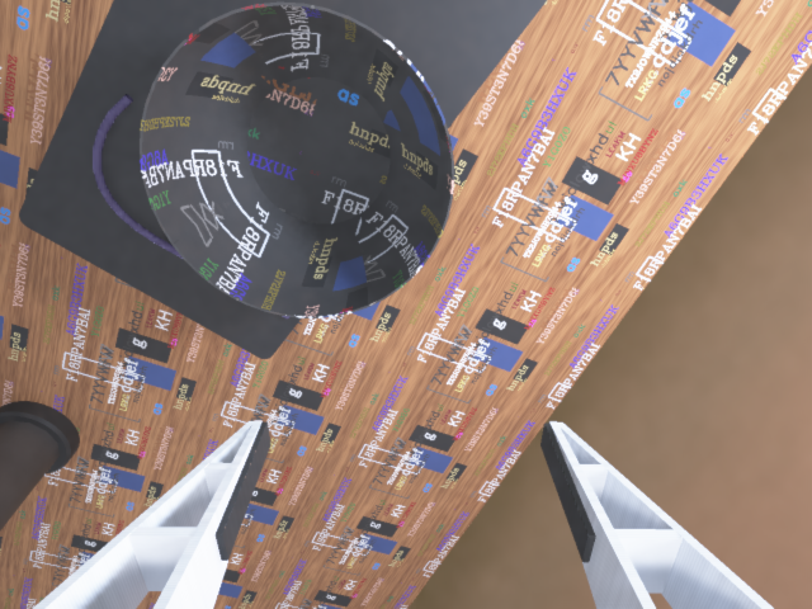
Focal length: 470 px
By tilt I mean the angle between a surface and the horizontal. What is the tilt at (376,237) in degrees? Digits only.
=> 60
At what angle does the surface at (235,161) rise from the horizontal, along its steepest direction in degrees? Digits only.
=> 52
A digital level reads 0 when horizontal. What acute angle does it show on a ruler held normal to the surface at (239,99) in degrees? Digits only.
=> 34
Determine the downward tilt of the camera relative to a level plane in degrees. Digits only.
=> 63
